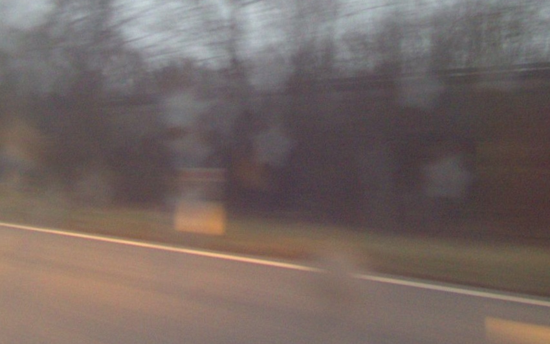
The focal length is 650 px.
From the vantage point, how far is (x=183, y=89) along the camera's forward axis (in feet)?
55.1

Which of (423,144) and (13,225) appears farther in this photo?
(423,144)

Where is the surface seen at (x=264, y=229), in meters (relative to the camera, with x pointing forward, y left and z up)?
(10.65, 0.17, -0.89)

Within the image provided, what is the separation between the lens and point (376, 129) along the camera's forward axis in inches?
523

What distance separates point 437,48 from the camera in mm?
12732

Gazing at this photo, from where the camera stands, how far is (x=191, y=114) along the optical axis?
51.0 feet

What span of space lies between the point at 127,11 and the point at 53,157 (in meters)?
7.11

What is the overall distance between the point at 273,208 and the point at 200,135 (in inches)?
110

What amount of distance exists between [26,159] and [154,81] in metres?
6.00

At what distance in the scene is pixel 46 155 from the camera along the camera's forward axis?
795 inches

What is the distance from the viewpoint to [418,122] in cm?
1308

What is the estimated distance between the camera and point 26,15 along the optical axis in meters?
20.0

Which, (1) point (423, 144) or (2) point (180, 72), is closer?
(1) point (423, 144)

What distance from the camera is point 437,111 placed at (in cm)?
1233

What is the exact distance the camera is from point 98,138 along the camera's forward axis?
18752 millimetres

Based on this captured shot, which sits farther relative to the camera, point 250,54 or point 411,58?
point 250,54

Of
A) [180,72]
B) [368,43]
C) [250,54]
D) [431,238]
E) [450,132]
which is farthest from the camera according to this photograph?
[180,72]

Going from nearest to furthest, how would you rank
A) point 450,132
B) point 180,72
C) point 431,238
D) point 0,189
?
point 431,238 < point 450,132 < point 180,72 < point 0,189

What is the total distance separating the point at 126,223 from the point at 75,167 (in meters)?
9.11

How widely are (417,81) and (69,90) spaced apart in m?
11.0

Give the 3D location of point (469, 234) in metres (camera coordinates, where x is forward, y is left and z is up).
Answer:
(11.99, -3.48, -1.07)

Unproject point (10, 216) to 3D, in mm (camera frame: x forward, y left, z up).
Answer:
(11523, 4810, -777)

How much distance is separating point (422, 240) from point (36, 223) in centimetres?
625
